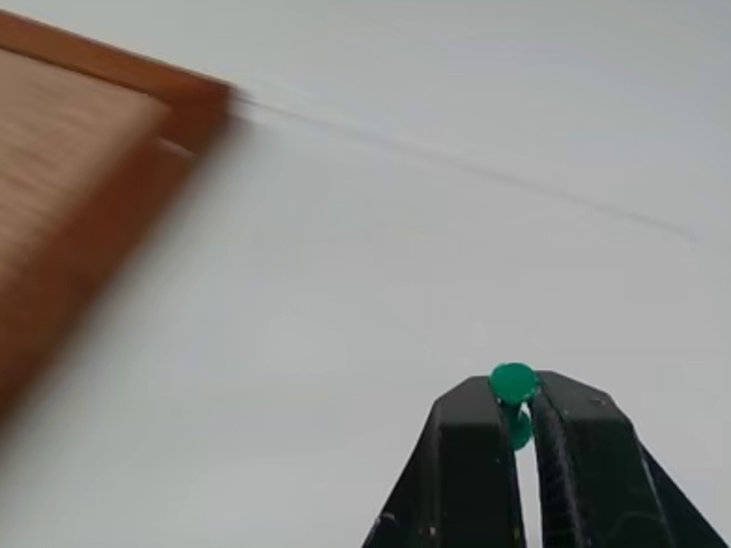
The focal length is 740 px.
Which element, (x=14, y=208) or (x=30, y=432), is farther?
(x=14, y=208)

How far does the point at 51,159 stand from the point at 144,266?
0.041m

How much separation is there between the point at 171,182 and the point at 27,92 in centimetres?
6.0

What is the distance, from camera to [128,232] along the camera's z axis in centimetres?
18.9

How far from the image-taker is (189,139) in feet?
0.733

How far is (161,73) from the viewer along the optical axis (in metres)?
0.246

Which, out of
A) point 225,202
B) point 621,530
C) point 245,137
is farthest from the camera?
point 245,137

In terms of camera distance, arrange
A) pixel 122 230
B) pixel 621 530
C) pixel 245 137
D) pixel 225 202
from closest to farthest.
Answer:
pixel 621 530
pixel 122 230
pixel 225 202
pixel 245 137

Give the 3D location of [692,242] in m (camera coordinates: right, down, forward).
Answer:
(0.123, -0.012, 0.266)

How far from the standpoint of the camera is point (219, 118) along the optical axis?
0.233 metres

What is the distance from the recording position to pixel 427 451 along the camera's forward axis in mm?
76

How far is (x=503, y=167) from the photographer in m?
0.275

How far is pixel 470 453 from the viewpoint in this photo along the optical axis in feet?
0.237

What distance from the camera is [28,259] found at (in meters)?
0.180

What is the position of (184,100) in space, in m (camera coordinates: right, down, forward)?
(-0.056, -0.054, 0.241)

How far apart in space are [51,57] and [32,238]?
0.276 feet

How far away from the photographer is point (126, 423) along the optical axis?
16.1 cm

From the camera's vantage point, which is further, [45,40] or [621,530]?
[45,40]

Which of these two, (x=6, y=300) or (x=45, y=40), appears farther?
(x=45, y=40)

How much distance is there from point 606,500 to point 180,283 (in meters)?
0.152

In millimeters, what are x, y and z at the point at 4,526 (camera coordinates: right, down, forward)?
(-67, 47, 140)

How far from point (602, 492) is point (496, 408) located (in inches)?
0.75

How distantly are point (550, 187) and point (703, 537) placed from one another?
8.65 inches
